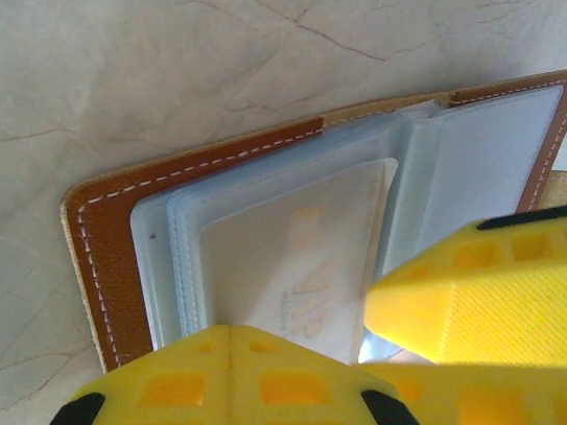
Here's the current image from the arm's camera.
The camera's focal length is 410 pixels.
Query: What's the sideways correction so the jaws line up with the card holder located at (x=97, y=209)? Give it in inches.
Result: 0.9in to the left
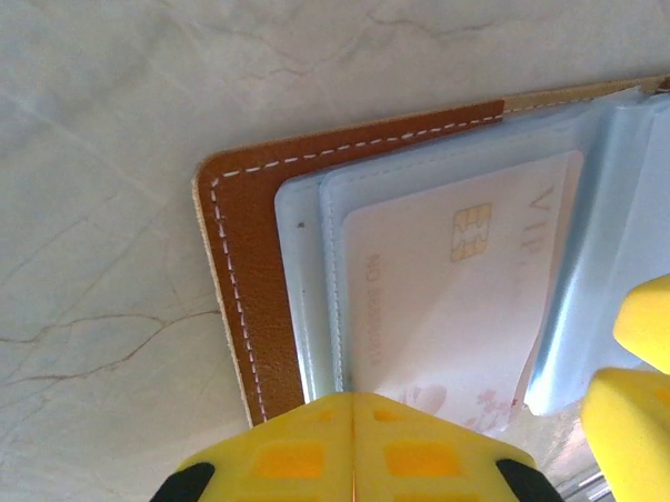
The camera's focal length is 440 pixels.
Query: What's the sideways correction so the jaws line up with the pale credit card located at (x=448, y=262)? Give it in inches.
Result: 0.7in to the right
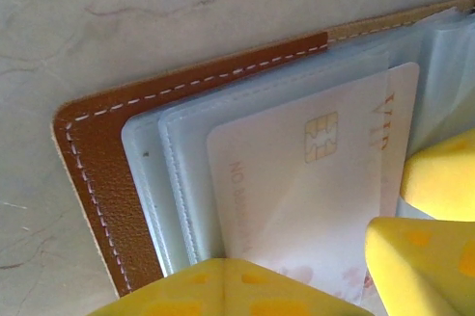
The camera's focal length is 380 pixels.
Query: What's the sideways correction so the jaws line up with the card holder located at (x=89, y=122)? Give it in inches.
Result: 1.0in to the left
